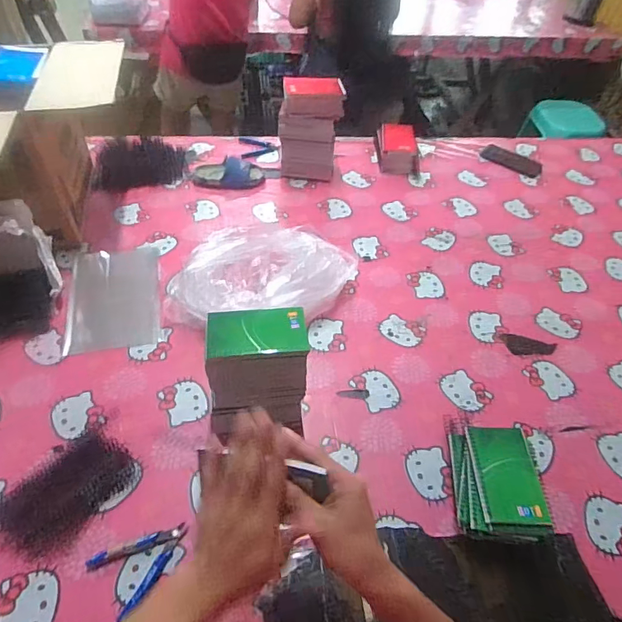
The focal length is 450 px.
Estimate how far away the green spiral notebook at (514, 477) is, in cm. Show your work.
Opposite edges: (496, 428), (519, 526)
Physical size ≈ 13.8 cm
Apparent size = √((519 − 496)² + (526 − 428)²) = 101 px
Distance = focal length × physical size ÷ apparent size = 450 × 13.8 ÷ 101 = 61.5 cm
